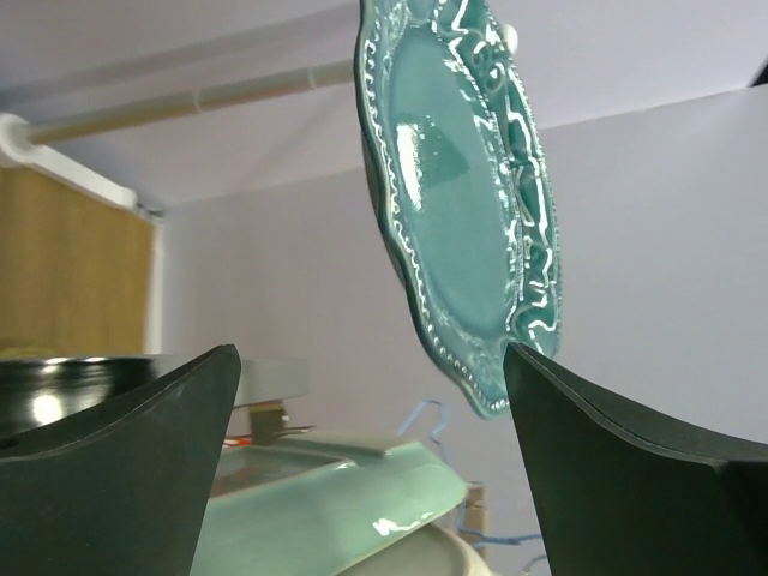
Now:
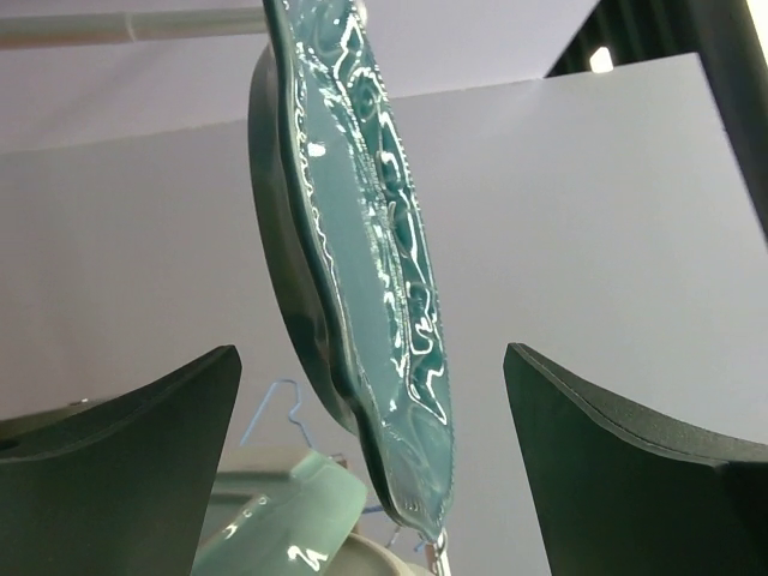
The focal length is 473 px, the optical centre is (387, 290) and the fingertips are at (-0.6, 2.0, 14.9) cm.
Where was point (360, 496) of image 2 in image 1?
[457, 492]
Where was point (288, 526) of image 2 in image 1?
[365, 491]
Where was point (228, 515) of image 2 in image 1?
[315, 469]
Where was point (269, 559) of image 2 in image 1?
[336, 509]
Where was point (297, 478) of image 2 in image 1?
[391, 457]
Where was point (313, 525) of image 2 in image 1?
[393, 498]
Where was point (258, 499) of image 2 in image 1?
[345, 463]
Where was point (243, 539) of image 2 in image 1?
[318, 487]
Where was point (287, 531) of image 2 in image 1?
[363, 493]
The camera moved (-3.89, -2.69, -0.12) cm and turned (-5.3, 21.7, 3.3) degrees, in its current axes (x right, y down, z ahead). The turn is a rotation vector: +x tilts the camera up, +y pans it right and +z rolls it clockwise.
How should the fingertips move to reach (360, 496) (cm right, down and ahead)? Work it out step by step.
In image 1: (457, 492)
Lens distortion: small
With the camera's turn undone = (457, 492) rotated by (5.3, -21.7, -3.3) degrees = (286, 445)
Parallax in x = 286 − 360 = -74 px
Pixels from centre = 286 − 387 = -101 px
Depth = (focal length × move right − pixels from centre × move ahead) ÷ parallax = (473 × (-3.89) − (-101) × (-0.12)) ÷ (-74) = (-1839.97 − 12.12) ÷ (-74) = -1852.09 ÷ (-74) = 25.0 cm
Right of the camera = (x − centre x) × depth ÷ focal length = (360 − 387) × 25.0 ÷ 473 = -1.4 cm
Down from the camera = (y − centre y) × depth ÷ focal length = (496 − 290) × 25.0 ÷ 473 = 10.9 cm
Offset = (right, down, depth) − fingertips = (-1.4, 10.9, 25.0) − (-0.6, 2.0, 14.9) = (-0.8, 8.9, 10.1) cm
Between the fingers? no
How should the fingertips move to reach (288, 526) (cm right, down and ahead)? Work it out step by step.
In image 1: (365, 491)
Lens distortion: small
With the camera's turn undone = (365, 491) rotated by (5.3, -21.7, -3.3) degrees = (189, 462)
Parallax in x = 189 − 288 = -99 px
Pixels from centre = 189 − 387 = -198 px
Depth = (focal length × move right − pixels from centre × move ahead) ÷ parallax = (473 × (-3.89) − (-198) × (-0.12)) ÷ (-99) = (-1839.97 − 23.76) ÷ (-99) = -1863.73 ÷ (-99) = 18.8 cm
Right of the camera = (x − centre x) × depth ÷ focal length = (288 − 387) × 18.8 ÷ 473 = -3.9 cm
Down from the camera = (y − centre y) × depth ÷ focal length = (526 − 290) × 18.8 ÷ 473 = 9.4 cm
Offset = (right, down, depth) − fingertips = (-3.9, 9.4, 18.8) − (-0.6, 2.0, 14.9) = (-3.3, 7.4, 3.9) cm
Between the fingers? no
